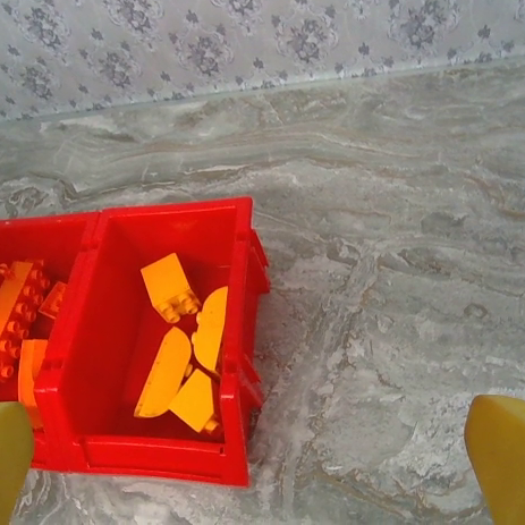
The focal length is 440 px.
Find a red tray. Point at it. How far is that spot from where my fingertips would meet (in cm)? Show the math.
Where the fingertips would meet: at (249, 421), depth ~ 9.3 cm
Red tray: at (104, 335), depth ~ 31.6 cm
Forward = object depth - fingertip depth = 31.6 - 9.3 = 22.3 cm
Right of the fingertips ~ -10.1 cm
Down from the fingertips ~ 2.3 cm
Distance = sqrt(forward**2 + right**2 + down**2) = sqrt(22.3**2 + (-10.1)**2 + 2.3**2) = 24.6 cm
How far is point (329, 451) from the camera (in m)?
0.284
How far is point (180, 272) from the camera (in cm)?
34.8
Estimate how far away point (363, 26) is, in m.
0.448
